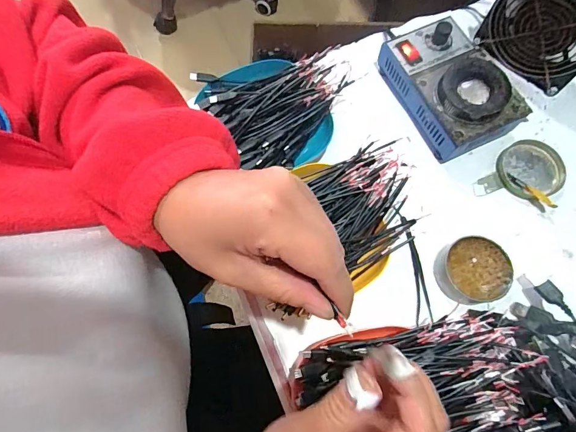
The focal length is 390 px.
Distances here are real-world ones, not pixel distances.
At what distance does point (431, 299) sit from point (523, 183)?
16.3 centimetres

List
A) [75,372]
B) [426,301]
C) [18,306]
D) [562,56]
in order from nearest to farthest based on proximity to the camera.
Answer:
[18,306], [75,372], [426,301], [562,56]

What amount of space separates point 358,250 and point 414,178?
3.70 inches

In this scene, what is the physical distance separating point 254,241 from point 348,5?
113.4 cm

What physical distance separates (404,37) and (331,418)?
0.403 m

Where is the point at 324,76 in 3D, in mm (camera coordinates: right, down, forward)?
(40, -152, 422)

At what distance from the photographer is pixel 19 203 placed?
19.8 cm

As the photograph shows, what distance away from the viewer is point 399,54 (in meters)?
0.432

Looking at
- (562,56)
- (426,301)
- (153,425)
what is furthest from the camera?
(562,56)

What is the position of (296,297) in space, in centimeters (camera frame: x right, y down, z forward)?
(0.5, 4.4, 21.1)

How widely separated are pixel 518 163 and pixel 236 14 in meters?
1.010

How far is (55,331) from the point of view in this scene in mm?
206

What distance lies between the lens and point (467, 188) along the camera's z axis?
419mm

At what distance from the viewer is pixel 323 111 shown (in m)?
0.417

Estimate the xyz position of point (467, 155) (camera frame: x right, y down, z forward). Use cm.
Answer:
(20.0, -6.8, 43.4)

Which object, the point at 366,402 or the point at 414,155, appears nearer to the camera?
the point at 366,402

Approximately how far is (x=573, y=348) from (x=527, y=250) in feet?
0.322

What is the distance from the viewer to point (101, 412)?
0.714ft

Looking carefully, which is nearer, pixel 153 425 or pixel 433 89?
pixel 153 425

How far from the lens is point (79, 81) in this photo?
24.5 cm

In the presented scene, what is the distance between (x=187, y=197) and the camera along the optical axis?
206 mm

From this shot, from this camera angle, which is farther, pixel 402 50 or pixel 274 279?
pixel 402 50

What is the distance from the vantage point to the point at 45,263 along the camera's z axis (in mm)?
211
